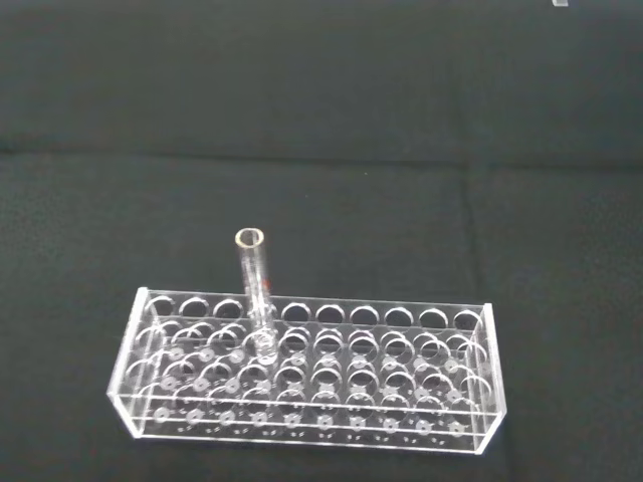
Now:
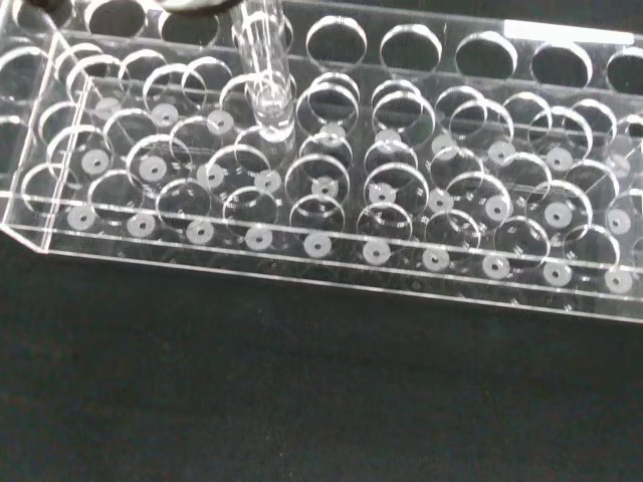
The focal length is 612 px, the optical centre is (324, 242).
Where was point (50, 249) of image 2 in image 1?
[142, 434]
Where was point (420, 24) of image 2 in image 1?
[334, 304]
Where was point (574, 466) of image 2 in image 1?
out of view
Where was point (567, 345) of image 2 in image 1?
[434, 469]
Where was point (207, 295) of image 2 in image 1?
[231, 454]
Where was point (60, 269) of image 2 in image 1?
[148, 445]
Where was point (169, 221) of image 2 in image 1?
[209, 412]
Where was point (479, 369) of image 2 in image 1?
out of view
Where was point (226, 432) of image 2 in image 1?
out of view
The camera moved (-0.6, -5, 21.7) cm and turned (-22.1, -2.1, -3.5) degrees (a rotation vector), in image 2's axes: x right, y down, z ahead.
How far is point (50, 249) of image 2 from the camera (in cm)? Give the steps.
Match in image 1: (142, 434)
Lens distortion: small
With the camera's turn undone = (142, 434) rotated by (22.1, 2.1, 3.5) degrees = (169, 181)
Shift in x = 169 - 50 = 119 px
Pixels from centre = 169 - 324 = -155 px
Depth = (focal length * move right - pixels from centre * move ahead) / shift = (612 * (-0.6) - (-155) * 21.7) / 119 = (-367.2 - (-3363.5)) / 119 = 2996.3 / 119 = 25.2 cm
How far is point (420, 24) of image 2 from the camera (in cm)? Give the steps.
Match in image 1: (334, 304)
Lens distortion: small
With the camera's turn undone = (334, 304) rotated by (22.1, 2.1, 3.5) degrees = (361, 64)
Shift in x = 361 - 420 = -59 px
Pixels from centre = 361 - 324 = 37 px
Depth = (focal length * move right - pixels from centre * move ahead) / shift = (612 * (-0.6) - 37 * 21.7) / (-59) = (-367.2 - 802.9) / (-59) = -1170.1 / (-59) = 19.8 cm
